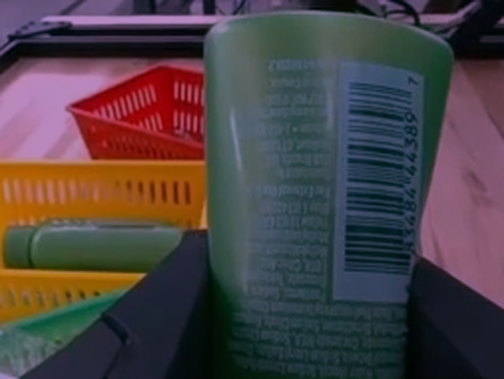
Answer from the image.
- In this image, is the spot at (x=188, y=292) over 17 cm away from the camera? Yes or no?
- no
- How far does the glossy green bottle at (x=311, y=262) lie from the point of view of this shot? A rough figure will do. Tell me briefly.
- About 8 cm.
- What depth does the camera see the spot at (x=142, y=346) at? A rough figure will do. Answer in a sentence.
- I'd estimate 7 cm.
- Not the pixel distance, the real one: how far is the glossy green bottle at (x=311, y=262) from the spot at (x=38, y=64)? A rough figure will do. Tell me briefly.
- Straight line: 78 cm.
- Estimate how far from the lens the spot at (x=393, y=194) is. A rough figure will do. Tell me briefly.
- Somewhere near 9 cm.
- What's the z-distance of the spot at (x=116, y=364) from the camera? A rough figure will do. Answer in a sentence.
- I'd estimate 6 cm.
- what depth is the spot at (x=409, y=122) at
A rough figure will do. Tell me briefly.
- Estimated at 9 cm.
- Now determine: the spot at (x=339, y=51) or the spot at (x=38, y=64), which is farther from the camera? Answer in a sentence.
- It's the spot at (x=38, y=64).
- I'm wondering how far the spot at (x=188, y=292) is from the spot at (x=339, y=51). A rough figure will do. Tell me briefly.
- Just about 4 cm.
